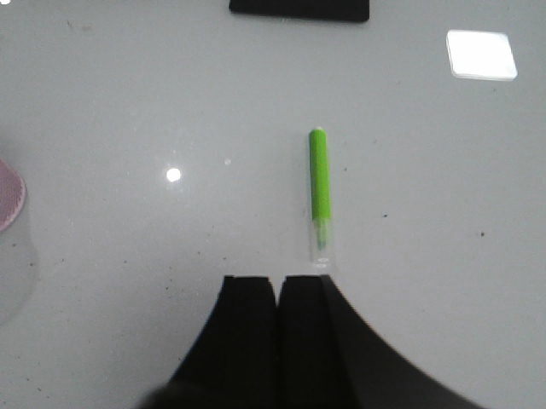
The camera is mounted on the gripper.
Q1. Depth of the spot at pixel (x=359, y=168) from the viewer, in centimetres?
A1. 38.6 centimetres

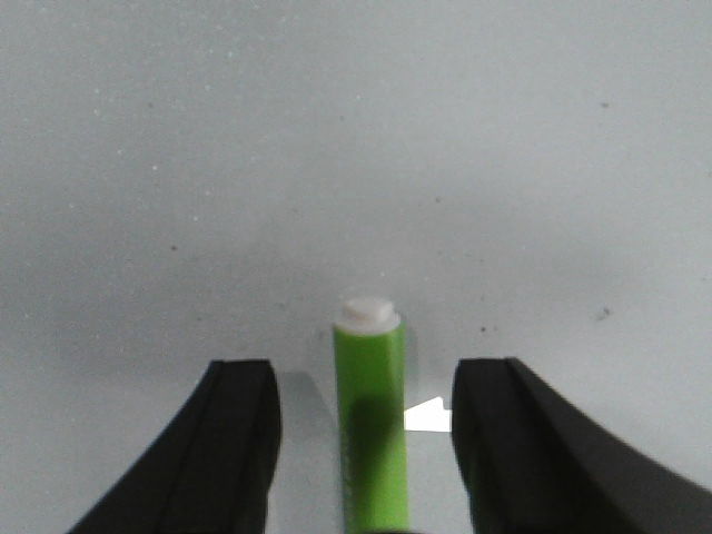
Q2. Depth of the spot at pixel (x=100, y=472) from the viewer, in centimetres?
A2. 13.8 centimetres

